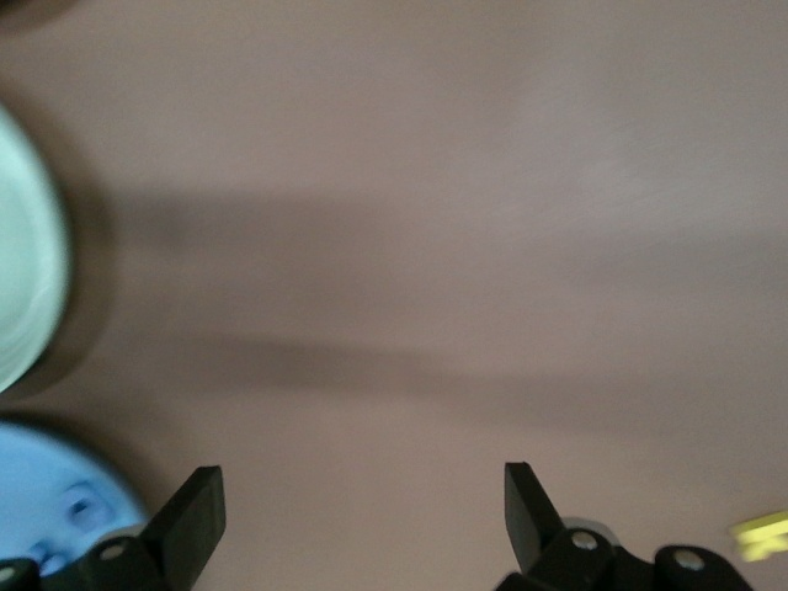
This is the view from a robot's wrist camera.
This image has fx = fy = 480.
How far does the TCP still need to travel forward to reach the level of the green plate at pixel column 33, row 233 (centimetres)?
11
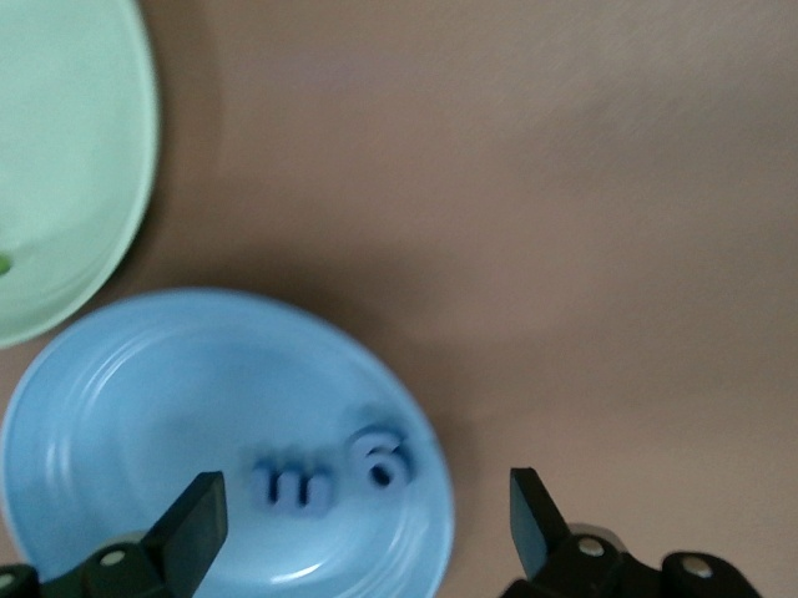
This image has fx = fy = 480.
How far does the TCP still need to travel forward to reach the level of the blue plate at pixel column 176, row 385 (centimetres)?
6
